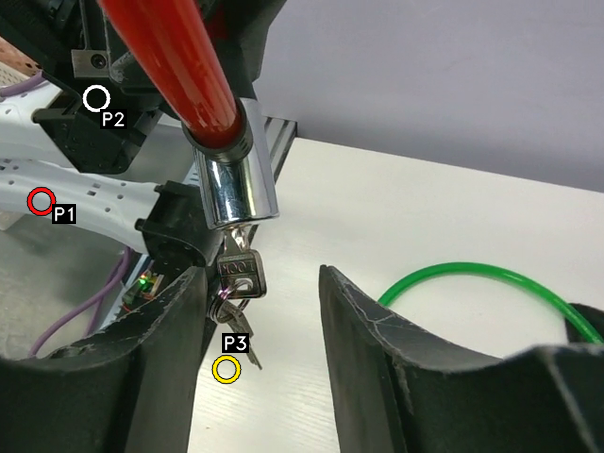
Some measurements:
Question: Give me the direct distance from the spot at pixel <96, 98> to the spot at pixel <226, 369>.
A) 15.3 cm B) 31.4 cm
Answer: B) 31.4 cm

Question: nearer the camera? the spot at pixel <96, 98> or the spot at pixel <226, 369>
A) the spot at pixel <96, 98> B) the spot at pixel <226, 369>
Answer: A) the spot at pixel <96, 98>

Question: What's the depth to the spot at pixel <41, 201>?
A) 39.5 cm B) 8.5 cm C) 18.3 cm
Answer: A) 39.5 cm

